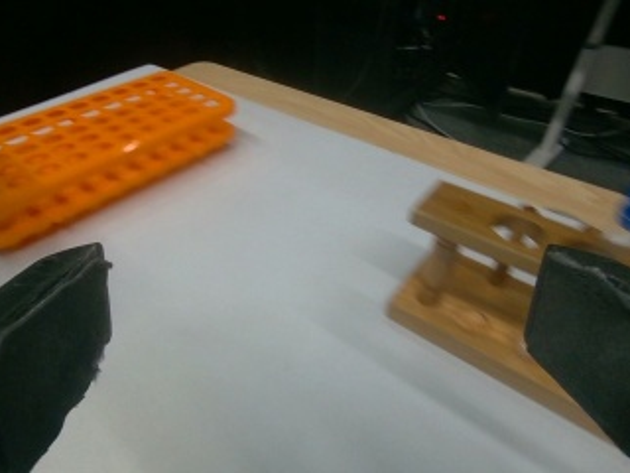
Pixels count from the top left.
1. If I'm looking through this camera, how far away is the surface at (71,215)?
0.337 m
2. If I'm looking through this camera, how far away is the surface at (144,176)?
0.356 m
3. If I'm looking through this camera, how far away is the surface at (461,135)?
1.782 m
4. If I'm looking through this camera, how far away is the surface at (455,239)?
0.211 m
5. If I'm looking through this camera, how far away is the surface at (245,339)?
0.256 m
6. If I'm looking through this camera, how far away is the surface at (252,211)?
0.350 m
